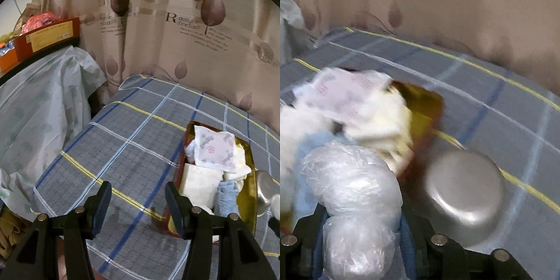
Which of these is closer to the viewer: pixel column 412, row 70 or the steel bowl located at column 464, row 200?
the steel bowl located at column 464, row 200
Which of these is closer to the viewer: pixel column 529, row 118 or pixel column 521, row 234?
pixel column 521, row 234
Which of these is closer to the viewer: pixel column 468, row 124 or pixel column 452, row 156?
pixel column 452, row 156
Which of these is closer to the viewer: pixel column 476, row 166 or pixel column 468, row 256?
pixel column 468, row 256
